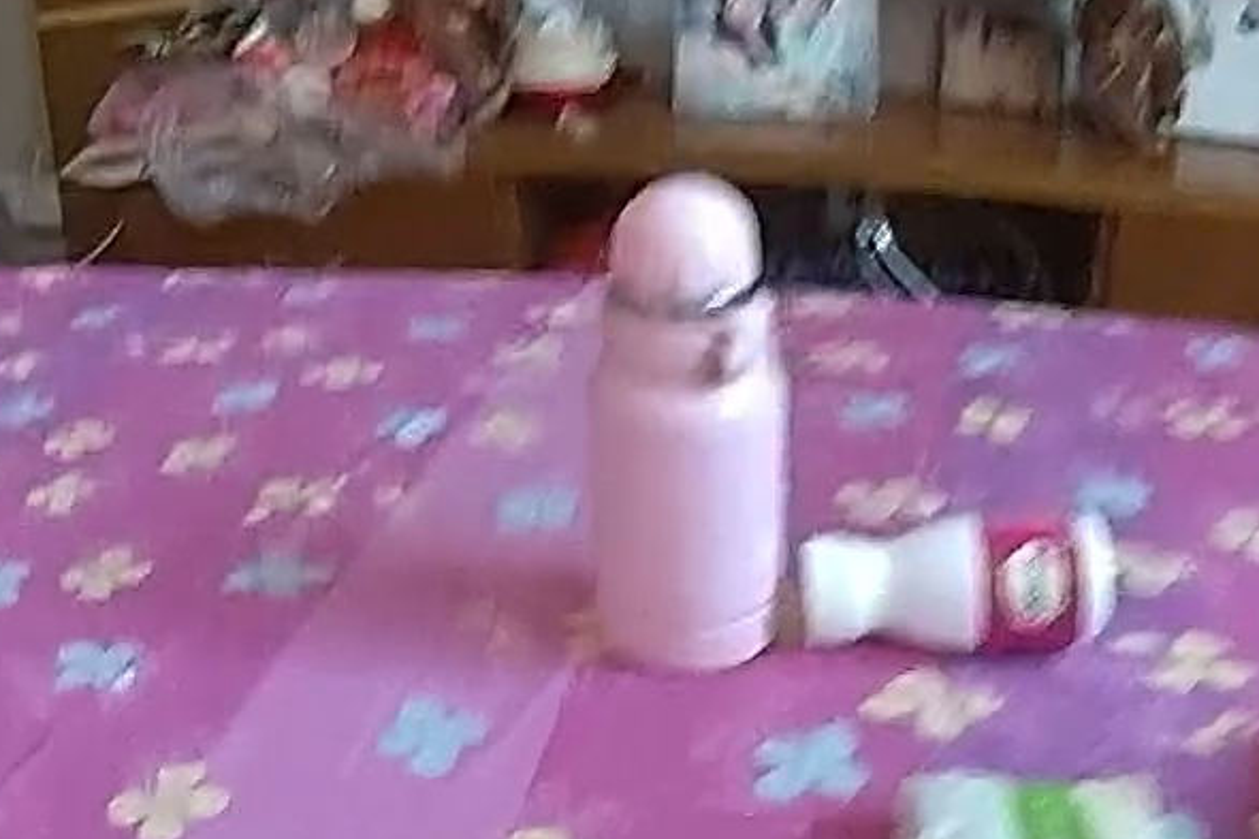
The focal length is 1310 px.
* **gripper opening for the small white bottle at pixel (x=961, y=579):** 4.8cm
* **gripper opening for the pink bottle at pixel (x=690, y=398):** 6.5cm
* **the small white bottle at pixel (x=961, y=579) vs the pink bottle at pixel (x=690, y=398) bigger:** The pink bottle
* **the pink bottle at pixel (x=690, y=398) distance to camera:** 41.8cm
